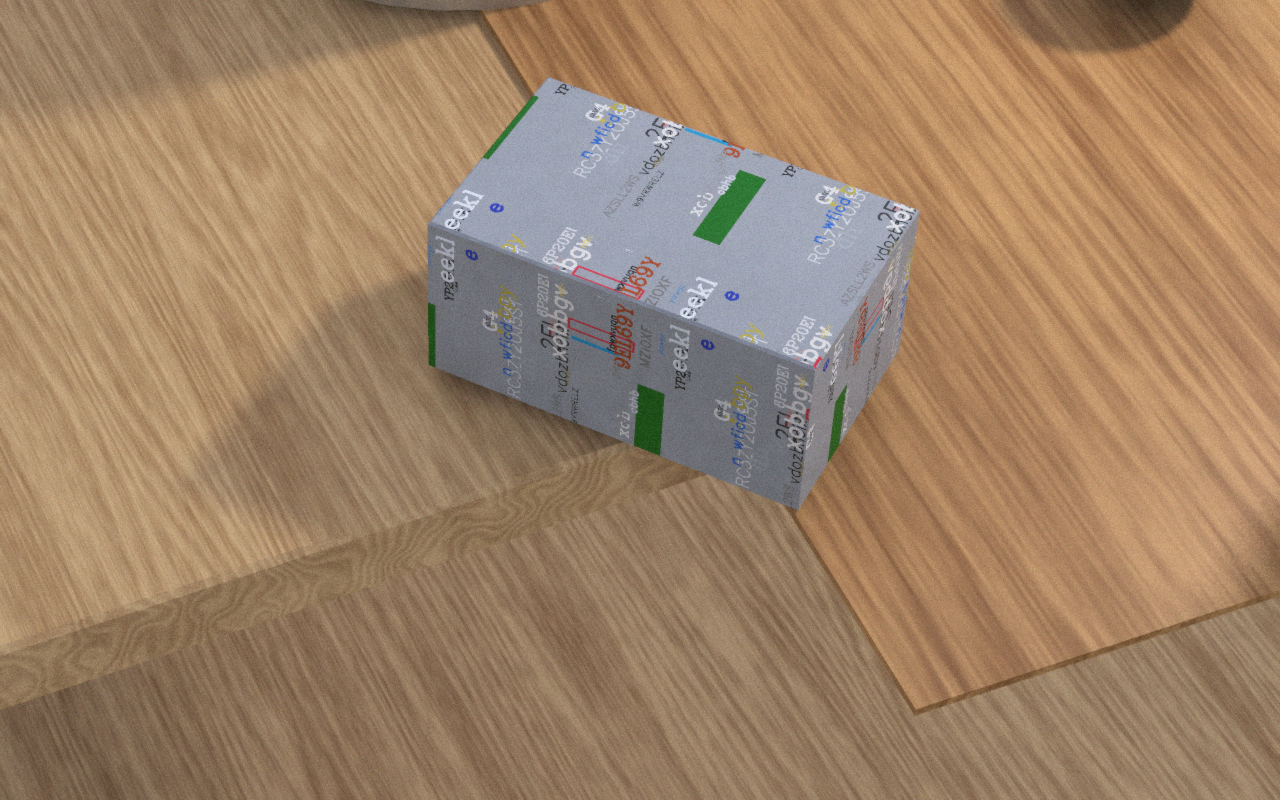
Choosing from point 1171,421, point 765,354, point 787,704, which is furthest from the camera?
point 787,704

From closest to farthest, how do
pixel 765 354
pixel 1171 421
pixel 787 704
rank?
1. pixel 765 354
2. pixel 1171 421
3. pixel 787 704

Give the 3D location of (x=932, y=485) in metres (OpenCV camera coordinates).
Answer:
(0.087, 0.025, 0.927)

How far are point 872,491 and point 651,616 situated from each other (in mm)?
1097

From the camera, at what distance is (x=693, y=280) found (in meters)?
0.896

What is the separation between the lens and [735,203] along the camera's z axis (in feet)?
3.017

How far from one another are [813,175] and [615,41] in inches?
6.13

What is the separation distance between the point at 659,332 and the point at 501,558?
115.9 cm

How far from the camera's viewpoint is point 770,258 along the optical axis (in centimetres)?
90.4

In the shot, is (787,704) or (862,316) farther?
(787,704)

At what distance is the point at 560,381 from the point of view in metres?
0.927

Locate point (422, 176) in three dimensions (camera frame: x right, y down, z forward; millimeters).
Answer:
(-71, -73, 1015)

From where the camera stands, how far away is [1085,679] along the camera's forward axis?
199.3 cm

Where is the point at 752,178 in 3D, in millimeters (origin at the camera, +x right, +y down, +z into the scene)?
(33, -66, 928)

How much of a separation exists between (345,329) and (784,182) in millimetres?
146

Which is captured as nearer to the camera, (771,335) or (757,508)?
(771,335)

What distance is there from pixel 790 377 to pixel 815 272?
37mm

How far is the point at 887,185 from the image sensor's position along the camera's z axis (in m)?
1.018

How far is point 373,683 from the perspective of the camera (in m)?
1.965

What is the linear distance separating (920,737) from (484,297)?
3.565 feet

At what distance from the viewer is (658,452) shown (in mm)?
928

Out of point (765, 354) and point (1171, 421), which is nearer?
point (765, 354)

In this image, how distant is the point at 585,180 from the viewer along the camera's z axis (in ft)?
3.031
